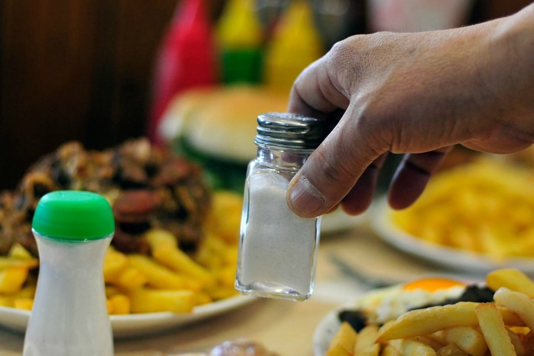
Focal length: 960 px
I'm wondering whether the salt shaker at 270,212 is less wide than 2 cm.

No

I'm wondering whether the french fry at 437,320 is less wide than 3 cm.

Yes

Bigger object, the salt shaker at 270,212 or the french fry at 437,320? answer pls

salt shaker

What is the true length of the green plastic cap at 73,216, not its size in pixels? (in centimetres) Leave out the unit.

4.0

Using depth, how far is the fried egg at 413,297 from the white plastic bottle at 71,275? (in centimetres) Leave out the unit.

21.0

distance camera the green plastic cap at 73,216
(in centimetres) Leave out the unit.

48.9

